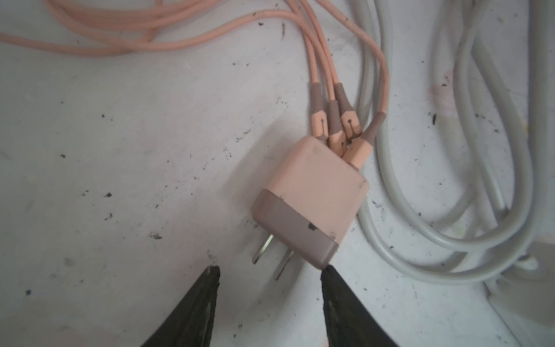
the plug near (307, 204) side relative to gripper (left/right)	Right
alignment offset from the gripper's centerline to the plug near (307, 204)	2 cm right and 3 cm up
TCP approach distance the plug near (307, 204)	1 cm
